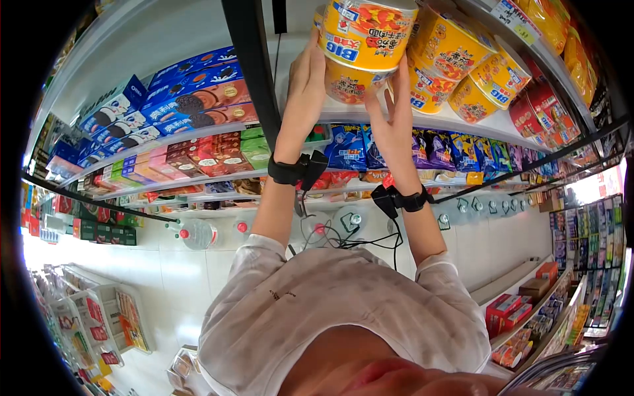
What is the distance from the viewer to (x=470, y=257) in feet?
5.65

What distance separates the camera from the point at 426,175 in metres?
0.93

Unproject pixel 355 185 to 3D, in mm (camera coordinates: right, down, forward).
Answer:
(108, -78, 895)

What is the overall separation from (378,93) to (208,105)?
305mm

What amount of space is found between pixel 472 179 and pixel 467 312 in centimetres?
106.9

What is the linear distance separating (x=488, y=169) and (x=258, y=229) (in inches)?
34.99

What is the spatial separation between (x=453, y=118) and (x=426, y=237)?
0.29 m

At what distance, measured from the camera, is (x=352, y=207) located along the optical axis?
1255 millimetres

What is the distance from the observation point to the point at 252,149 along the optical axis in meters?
0.47

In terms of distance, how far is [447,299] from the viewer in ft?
0.81

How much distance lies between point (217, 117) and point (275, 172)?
15.0 cm

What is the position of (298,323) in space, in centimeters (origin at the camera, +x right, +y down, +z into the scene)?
(-4.0, 14.8, 21.6)

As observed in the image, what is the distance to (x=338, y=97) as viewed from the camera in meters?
0.34

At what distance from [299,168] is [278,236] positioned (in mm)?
143

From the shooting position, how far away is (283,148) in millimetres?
277

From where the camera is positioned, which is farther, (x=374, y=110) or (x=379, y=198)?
(x=379, y=198)

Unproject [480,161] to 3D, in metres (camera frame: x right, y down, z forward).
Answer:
(0.610, -0.167, 0.656)

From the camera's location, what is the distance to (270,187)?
32.5 cm

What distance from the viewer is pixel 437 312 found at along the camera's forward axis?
0.23 m

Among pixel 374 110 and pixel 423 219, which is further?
pixel 423 219
